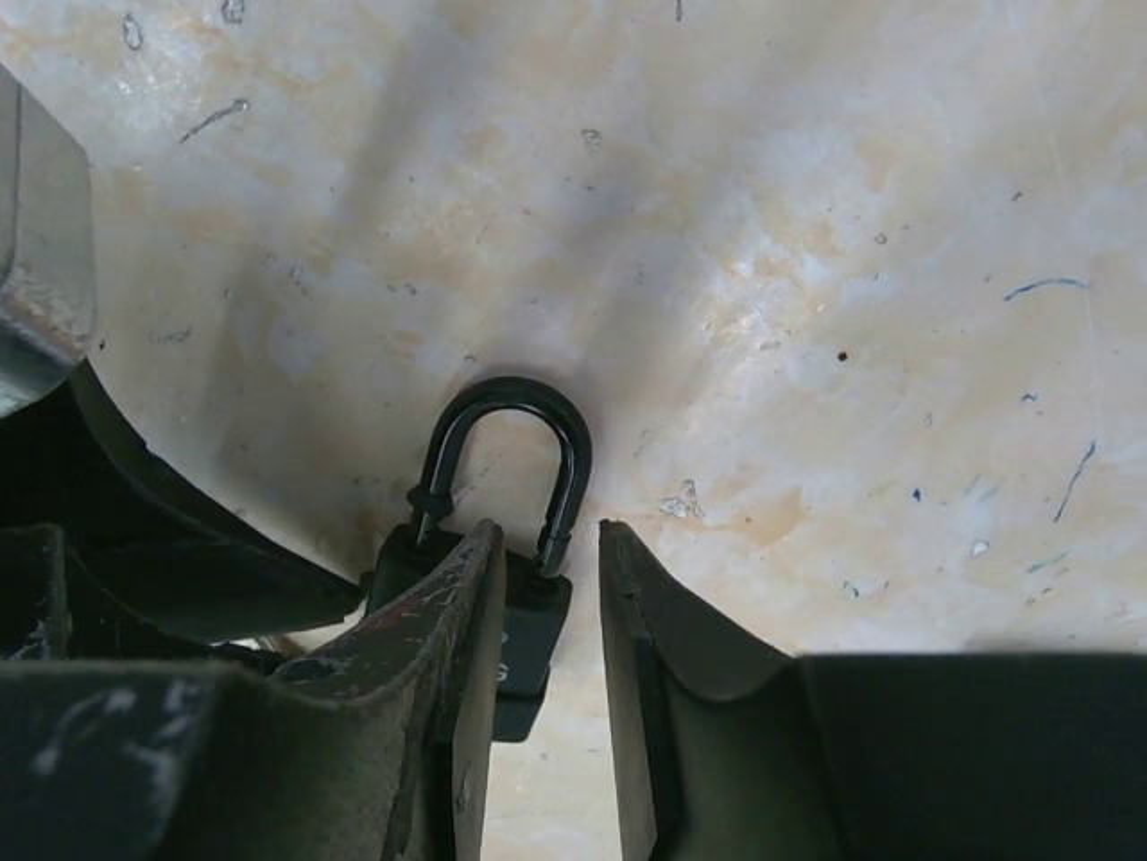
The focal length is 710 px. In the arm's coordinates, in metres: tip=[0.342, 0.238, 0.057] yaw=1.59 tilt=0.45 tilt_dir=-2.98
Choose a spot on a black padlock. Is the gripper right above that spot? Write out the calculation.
Black padlock: at (416, 547)
Where the gripper would land: (567, 458)
Offset right in the image ≈ -0.039 m
Offset up in the image ≈ -0.025 m
Image right, in the arm's axes = (cos(yaw), sin(yaw)) = (cos(1.59), sin(1.59)) = (-0.019, 1.000)
Image up, in the arm's axes = (-sin(yaw), cos(yaw)) = (-1.000, -0.019)
Move = offset right · image right + offset up · image up = -0.039 · (-0.019, 1.000) + (-0.025) · (-1.000, -0.019) = (0.026, -0.039) m
Target = tip + move = (0.342, 0.238) + (0.026, -0.039) = (0.368, 0.199) m
Distance to move = √(0.026² + (-0.039)²) = 0.047 m
Lined up (within 0.02 m)? 0.047 ≥ 0.02, so no
